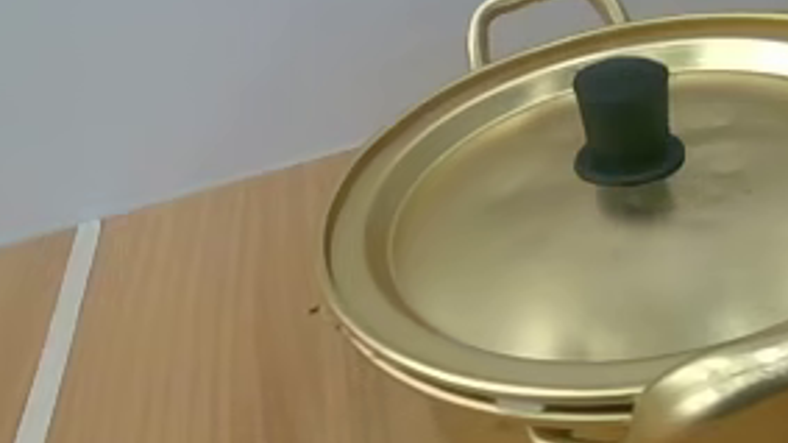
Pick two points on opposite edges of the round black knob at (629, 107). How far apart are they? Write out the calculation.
Physical span ≈ 3.1 cm
Opposite edges: (629, 57), (629, 185)
Apparent span = 185 - 57 = 128 px
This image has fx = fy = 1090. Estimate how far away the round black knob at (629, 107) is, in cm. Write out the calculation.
Distance from the camera = focal length × physical span / apparent span = 1090 × 3.1 / 128 = 26.4 cm
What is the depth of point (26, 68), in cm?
45.8
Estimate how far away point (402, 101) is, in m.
0.486
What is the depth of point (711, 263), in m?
0.239
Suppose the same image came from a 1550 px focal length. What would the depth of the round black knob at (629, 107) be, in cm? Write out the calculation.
Distance from the camera = focal length × physical span / apparent span = 1550 × 3.1 / 128 = 37.5 cm
